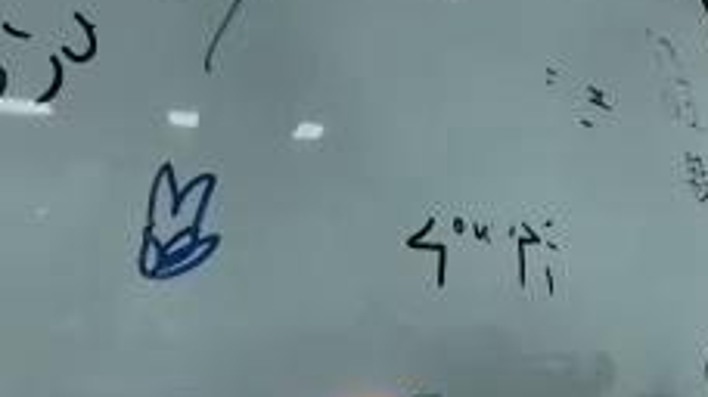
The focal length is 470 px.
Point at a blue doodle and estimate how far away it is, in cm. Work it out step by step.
Position in the image: (178, 246)
Endpoints: (180, 184), (180, 274)
Apparent size = 274 - 184 = 90 px
True size ≈ 2.9 cm
Distance from the camera = focal length · true size / apparent size = 470 · 2.9 / 90 = 15.1 cm
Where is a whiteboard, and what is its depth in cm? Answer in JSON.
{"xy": [302, 107], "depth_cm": 17.9}
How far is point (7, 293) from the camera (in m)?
0.117
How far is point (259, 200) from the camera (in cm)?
15.8
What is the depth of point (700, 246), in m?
0.287
